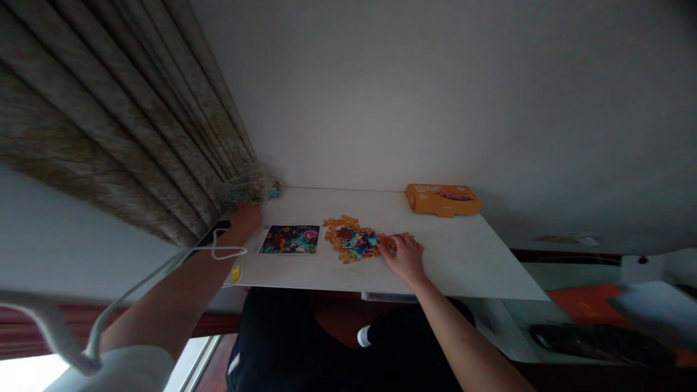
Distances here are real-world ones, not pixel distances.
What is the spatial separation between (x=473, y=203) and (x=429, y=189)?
158 mm

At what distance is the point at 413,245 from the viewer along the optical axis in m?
0.449

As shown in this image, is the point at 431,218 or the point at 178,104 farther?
the point at 431,218

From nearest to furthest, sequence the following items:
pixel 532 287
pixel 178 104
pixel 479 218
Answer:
pixel 178 104, pixel 532 287, pixel 479 218

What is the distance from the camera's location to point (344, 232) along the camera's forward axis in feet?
1.658

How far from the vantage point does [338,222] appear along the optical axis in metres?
0.559

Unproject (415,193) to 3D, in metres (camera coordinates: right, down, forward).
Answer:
(0.253, -0.017, 0.611)

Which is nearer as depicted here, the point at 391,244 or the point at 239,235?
the point at 239,235

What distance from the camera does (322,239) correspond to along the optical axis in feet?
1.644

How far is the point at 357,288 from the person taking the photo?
0.388m

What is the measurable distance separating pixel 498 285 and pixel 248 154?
33.98 inches

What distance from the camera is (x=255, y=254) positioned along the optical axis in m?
0.463

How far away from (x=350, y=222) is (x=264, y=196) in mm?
336

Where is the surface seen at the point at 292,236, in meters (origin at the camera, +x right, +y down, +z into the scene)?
(-0.159, 0.157, 0.509)

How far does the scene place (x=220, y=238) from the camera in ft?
1.289

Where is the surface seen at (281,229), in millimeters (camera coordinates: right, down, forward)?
(-202, 136, 532)

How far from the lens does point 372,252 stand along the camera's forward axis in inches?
17.70

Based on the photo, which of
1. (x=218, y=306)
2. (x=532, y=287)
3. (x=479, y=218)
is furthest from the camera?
(x=479, y=218)

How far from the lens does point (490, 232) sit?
0.547 meters

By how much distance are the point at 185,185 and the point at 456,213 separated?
2.585 ft

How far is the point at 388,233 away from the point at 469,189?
408 millimetres

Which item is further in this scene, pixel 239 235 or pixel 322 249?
pixel 322 249

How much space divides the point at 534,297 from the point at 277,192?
0.827 metres
